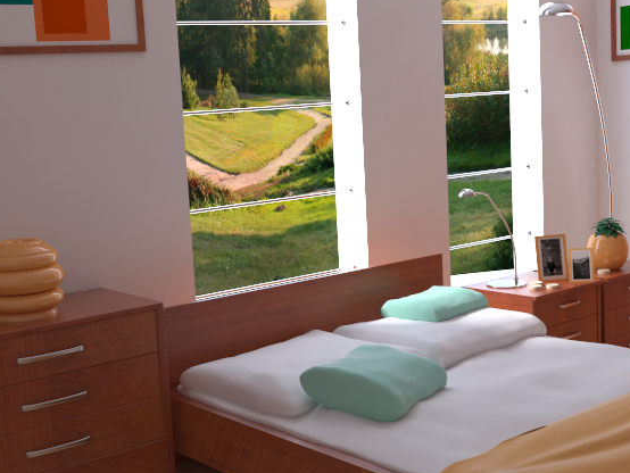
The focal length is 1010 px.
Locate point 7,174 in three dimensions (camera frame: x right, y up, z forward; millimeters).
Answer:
(-1014, 205, 3264)

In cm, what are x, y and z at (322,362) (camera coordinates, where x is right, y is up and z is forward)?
(2, -41, 331)

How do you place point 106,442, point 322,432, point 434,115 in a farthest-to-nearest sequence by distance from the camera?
point 434,115
point 106,442
point 322,432

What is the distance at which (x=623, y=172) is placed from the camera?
527 centimetres

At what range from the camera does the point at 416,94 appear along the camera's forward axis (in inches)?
176

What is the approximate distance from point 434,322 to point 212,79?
9.74 feet

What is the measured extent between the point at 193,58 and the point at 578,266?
9.48ft

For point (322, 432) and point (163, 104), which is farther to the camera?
point (163, 104)

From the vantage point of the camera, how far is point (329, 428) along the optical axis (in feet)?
9.39

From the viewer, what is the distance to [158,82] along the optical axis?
3.61 m

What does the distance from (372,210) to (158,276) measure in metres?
1.09

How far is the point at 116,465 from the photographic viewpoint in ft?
10.3

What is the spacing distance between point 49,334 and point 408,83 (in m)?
2.13

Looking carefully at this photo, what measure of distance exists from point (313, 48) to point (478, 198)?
158 cm

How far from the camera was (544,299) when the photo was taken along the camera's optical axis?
402 cm

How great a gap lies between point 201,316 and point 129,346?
1.35 ft

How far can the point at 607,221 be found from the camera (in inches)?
175

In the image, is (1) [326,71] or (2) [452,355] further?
(1) [326,71]

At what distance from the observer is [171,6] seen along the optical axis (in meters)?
3.63

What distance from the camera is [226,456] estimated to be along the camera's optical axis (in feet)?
10.2

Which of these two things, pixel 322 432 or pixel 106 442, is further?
pixel 106 442

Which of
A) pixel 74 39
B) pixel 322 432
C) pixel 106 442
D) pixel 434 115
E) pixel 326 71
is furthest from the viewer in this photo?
pixel 326 71

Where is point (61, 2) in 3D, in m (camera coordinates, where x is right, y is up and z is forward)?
(-0.85, 0.79, 3.34)
